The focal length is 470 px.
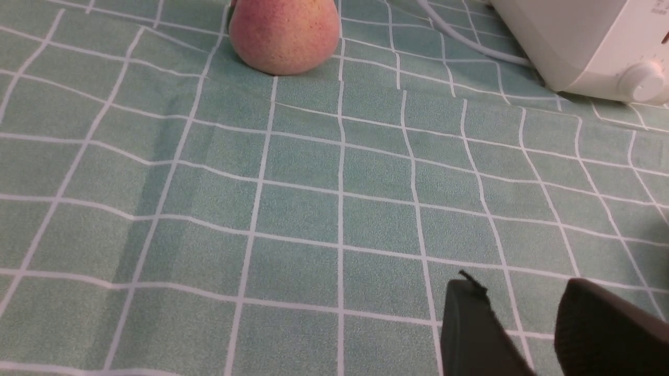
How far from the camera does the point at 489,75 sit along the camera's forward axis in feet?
1.400

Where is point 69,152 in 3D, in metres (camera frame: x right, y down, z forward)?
(-0.143, -0.022, 0.254)

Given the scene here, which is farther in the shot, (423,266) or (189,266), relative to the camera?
(423,266)

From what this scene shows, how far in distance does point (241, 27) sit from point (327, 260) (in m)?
0.173

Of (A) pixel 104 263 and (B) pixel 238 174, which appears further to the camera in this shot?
(B) pixel 238 174

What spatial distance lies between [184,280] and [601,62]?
14.21 inches

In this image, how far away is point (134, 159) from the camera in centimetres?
26.4

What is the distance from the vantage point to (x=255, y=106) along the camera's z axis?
1.038 ft

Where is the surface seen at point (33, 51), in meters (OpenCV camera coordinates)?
(-0.190, -0.089, 0.296)

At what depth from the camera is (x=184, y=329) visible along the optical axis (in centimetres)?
20.4

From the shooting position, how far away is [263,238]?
24.7 centimetres

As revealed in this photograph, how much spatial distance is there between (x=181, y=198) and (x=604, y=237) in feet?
0.889

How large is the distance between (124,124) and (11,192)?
0.238 feet

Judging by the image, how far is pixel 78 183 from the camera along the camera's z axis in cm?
24.2

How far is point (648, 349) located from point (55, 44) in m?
0.348

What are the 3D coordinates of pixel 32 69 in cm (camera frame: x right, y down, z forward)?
(-18.4, -7.6, 28.6)

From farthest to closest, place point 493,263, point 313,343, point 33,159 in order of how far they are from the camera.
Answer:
point 493,263, point 33,159, point 313,343

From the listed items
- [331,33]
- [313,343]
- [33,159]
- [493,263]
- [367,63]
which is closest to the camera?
[313,343]

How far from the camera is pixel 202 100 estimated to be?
0.309 meters

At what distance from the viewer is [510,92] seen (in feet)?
1.363

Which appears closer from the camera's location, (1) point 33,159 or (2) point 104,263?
(2) point 104,263

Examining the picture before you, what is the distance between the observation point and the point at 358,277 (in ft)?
0.807

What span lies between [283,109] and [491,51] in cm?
23.7
